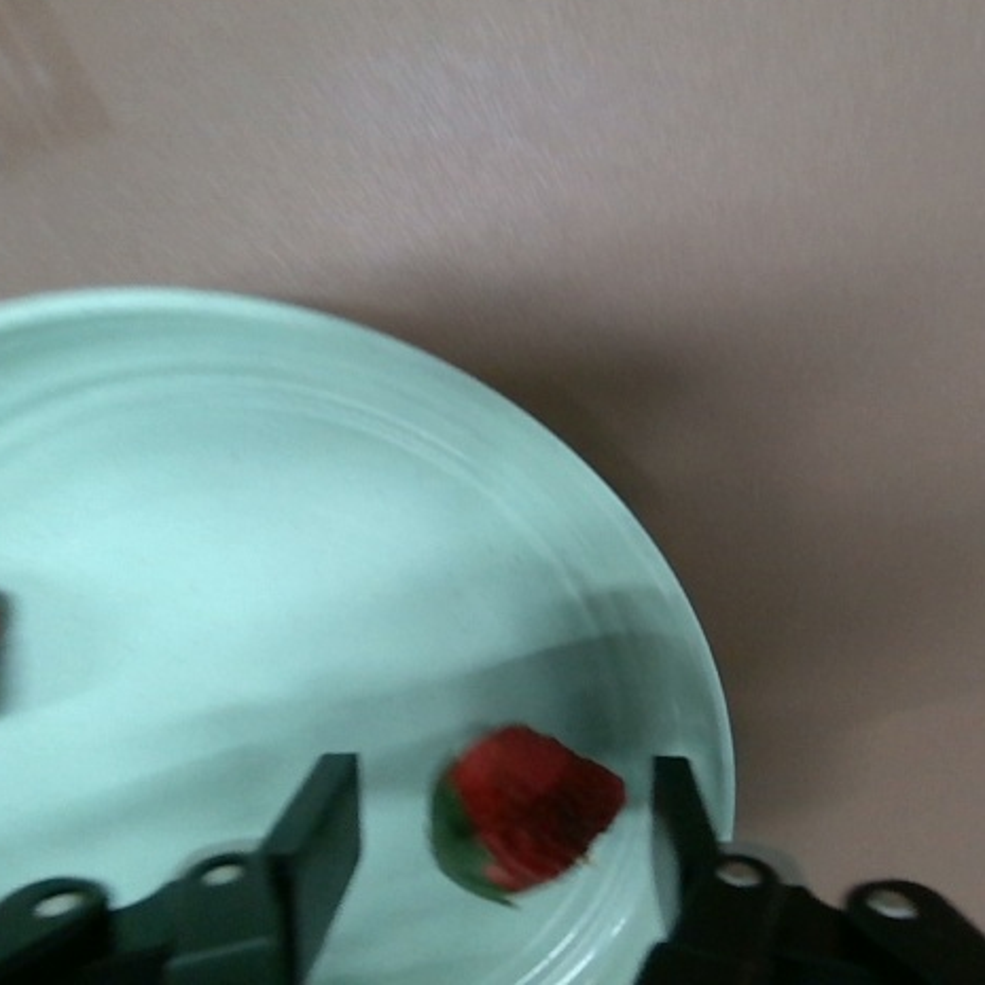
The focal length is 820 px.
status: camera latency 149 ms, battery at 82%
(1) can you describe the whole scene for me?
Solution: a pale mint green plate rests on a plain brownish surface, with a red and green strawberry on it near the rim. two black gripper fingers reach in from the bottom of the view, one on each side of the strawberry. soft shadows fall across the plate and the surface, and a bit of something dark shows at the left edge.
(2) How far must I translate sideways so my jaws align with the strawberry located at x=524, y=814?
Solution: 0.2 inches to the right.
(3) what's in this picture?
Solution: a red strawberry-like item with a green end sits on a pale green plate between two black gripper fingers.
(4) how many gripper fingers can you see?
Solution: there are two gripper fingers in view.
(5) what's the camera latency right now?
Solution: the camera latency is 149 ms.
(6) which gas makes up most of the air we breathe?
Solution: nitrogen makes up most of the air, at about 78 percent.
